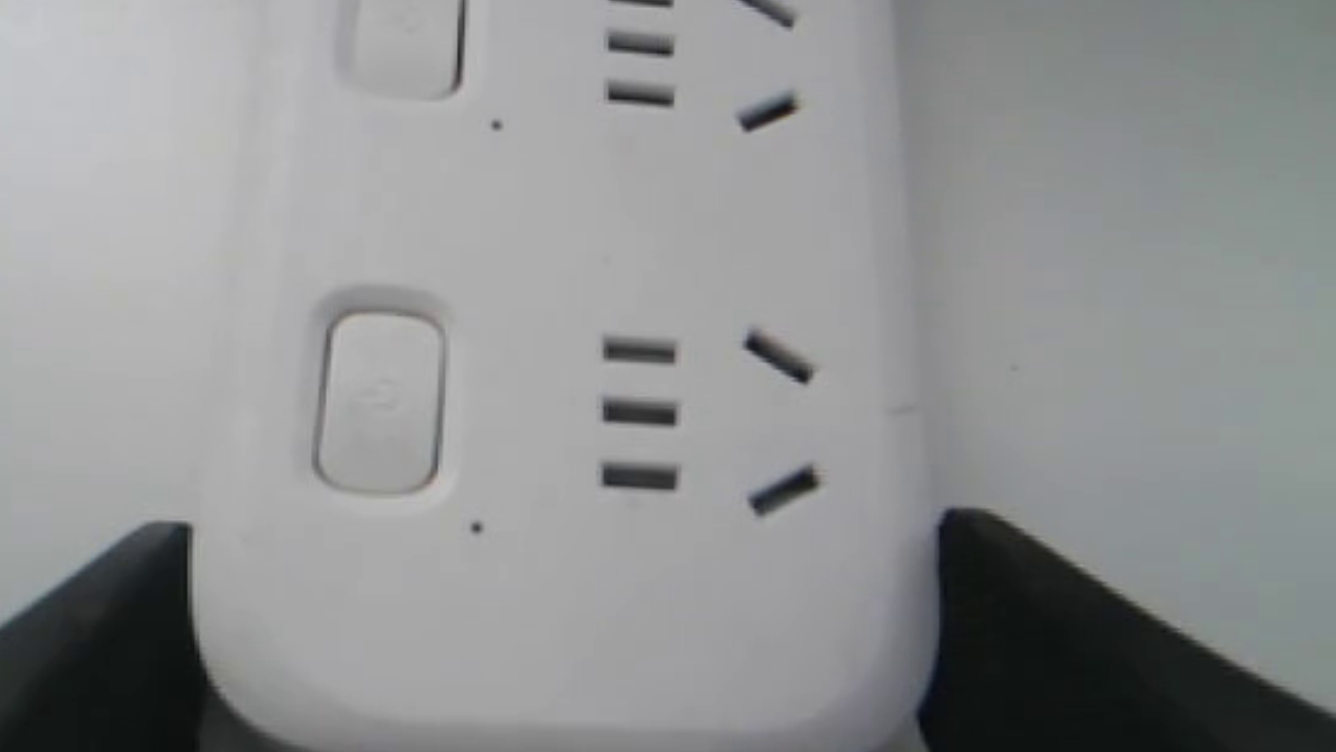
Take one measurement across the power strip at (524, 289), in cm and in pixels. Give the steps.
Physical size ~ 6.9 cm
Opposite edges: (239, 289), (906, 289)
Size in the image = 906 - 239 = 667 px
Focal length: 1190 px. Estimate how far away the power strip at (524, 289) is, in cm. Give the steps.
Depth = focal length * physical size / size in the image = 1190 * 6.9 / 667 = 12.3 cm
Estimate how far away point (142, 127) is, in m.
0.150
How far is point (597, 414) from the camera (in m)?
0.116
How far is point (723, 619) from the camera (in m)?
0.111
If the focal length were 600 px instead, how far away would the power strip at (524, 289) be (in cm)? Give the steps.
Depth = focal length * physical size / size in the image = 600 * 6.9 / 667 = 6.2 cm
